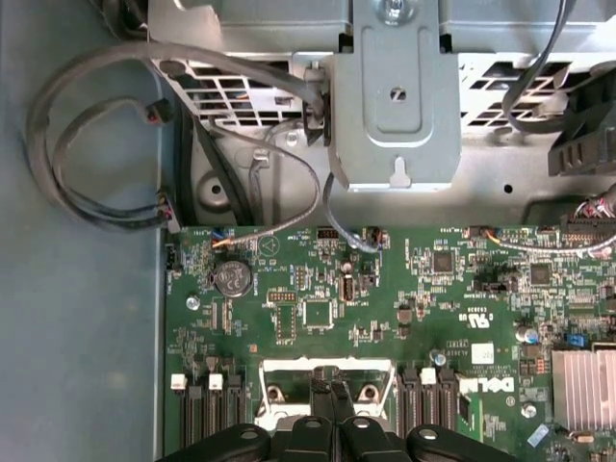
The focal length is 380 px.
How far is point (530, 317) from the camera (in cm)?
22.3
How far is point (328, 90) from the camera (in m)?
0.165
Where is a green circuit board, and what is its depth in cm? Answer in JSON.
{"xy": [458, 297], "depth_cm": 22.3}
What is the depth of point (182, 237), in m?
0.225
